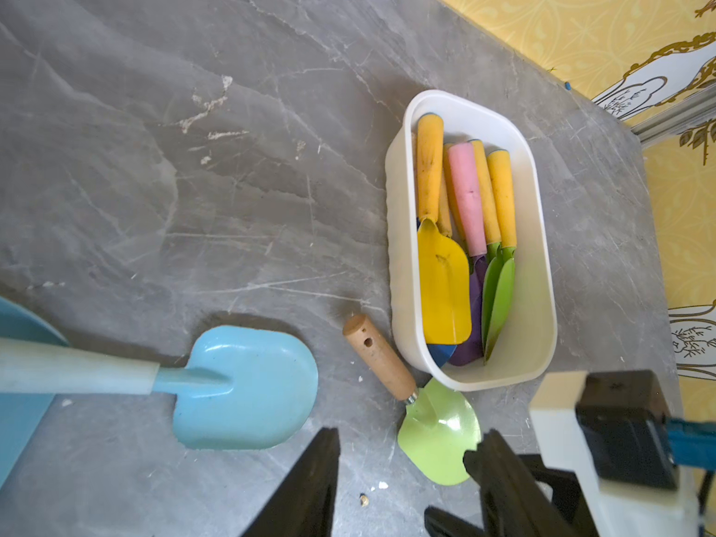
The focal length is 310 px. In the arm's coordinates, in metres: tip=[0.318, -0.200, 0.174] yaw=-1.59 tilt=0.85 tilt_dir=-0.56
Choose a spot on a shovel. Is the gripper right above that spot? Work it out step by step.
Shovel: at (439, 432)
Going straight down, the gripper lands at: (291, 389)
Error right in the image ≈ 0.136 m
Error up in the image ≈ -0.044 m
Image right, in the arm's axes = (cos(yaw), sin(yaw)) = (cos(-1.59), sin(-1.59)) = (-0.019, -1.000)
Image up, in the arm's axes = (-sin(yaw), cos(yaw)) = (1.000, -0.019)
Move = error right * image right + error up * image up = 0.136 * (-0.019, -1.000) + (-0.044) * (1.000, -0.019) = (-0.047, -0.135) m
New position = tip + move = (0.318, -0.200) + (-0.047, -0.135) = (0.271, -0.335) m
Distance to move = sqrt((-0.047)^2 + (-0.135)^2) = 0.143 m
Lined up (within 0.02 m)? 0.143 >= 0.02, so no
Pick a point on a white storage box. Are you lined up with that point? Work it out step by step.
White storage box: at (526, 345)
Going straight down, the gripper lands at: (291, 389)
Error right in the image ≈ 0.217 m
Error up in the image ≈ 0.029 m
Image right, in the arm's axes = (cos(yaw), sin(yaw)) = (cos(-1.59), sin(-1.59)) = (-0.019, -1.000)
Image up, in the arm's axes = (-sin(yaw), cos(yaw)) = (1.000, -0.019)
Move = error right * image right + error up * image up = 0.217 * (-0.019, -1.000) + 0.029 * (1.000, -0.019) = (0.025, -0.218) m
New position = tip + move = (0.318, -0.200) + (0.025, -0.218) = (0.343, -0.418) m
Distance to move = sqrt(0.025^2 + (-0.218)^2) = 0.219 m
Lined up (within 0.02 m)? 0.219 >= 0.02, so no
